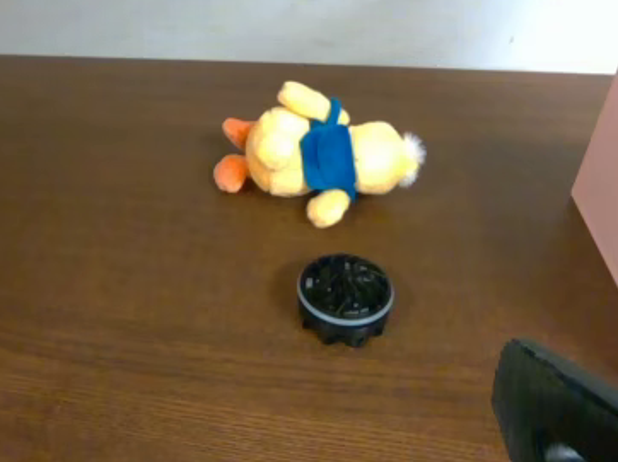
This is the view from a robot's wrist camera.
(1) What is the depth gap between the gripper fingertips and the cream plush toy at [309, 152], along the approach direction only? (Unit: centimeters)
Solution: 27.7 cm in the pointing direction.
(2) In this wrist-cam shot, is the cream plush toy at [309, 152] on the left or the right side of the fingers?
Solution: Should be right.
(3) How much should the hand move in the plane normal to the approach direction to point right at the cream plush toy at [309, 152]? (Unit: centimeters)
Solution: It's 4.9 cm right and 8.0 cm down in the gripper's frame.
